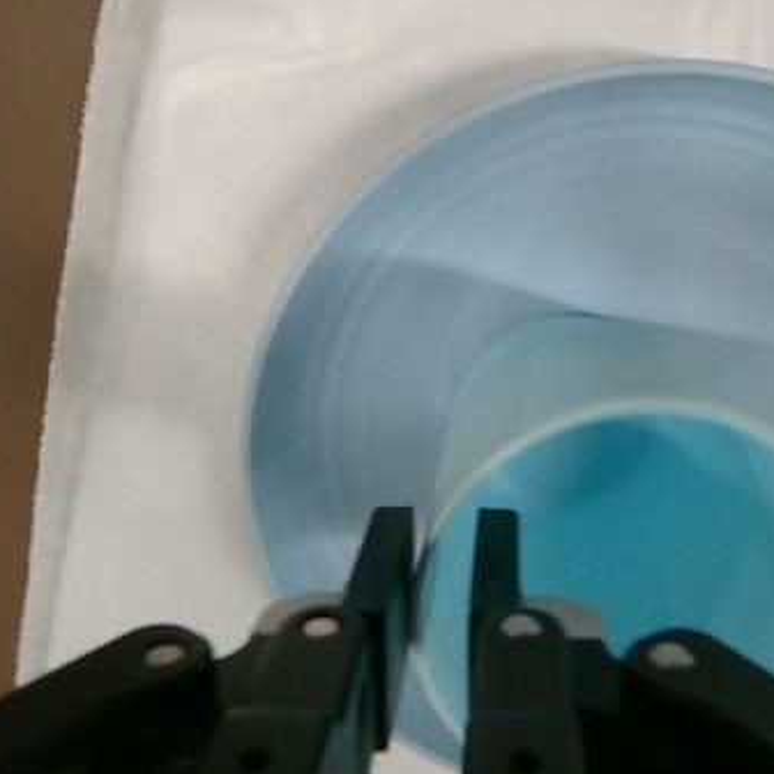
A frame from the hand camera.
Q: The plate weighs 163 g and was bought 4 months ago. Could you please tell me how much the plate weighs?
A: The plate weighs 163 g.
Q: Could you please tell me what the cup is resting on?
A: The blue plate.
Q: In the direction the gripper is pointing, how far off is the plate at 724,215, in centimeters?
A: Along the tool axis, the plate at 724,215 sits beyond the tool tip by 6.4 cm.
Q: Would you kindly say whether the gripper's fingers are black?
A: Yes, the gripper's fingers are black.
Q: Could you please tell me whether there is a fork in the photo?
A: No, there is no fork in view.
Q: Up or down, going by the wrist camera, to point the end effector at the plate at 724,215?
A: Per the wrist feed, pointing the jaws at the plate at 724,215 needs a move up.
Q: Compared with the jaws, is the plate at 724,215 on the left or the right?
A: Horizontally, the plate at 724,215 is offset from the gripper to the right.
